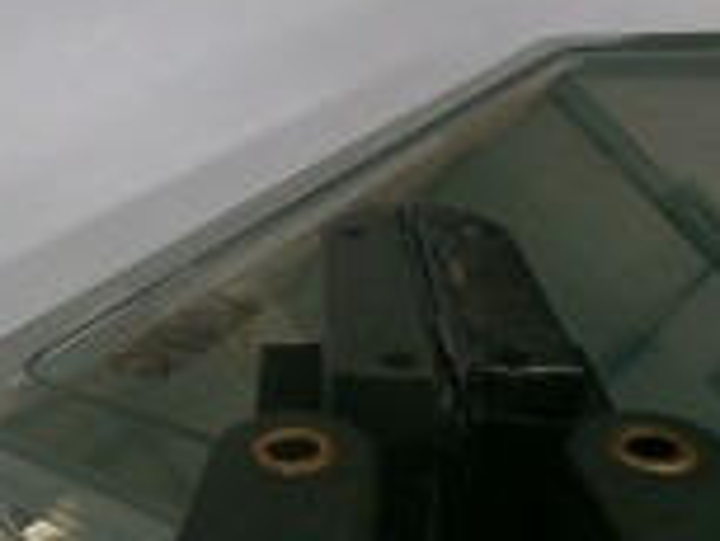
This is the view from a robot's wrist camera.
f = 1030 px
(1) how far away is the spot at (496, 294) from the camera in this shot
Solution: Approx. 9.5 centimeters
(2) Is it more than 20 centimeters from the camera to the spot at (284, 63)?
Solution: Yes
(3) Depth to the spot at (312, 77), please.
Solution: Approx. 30.8 centimeters
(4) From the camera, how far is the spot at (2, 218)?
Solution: Approx. 23.6 centimeters
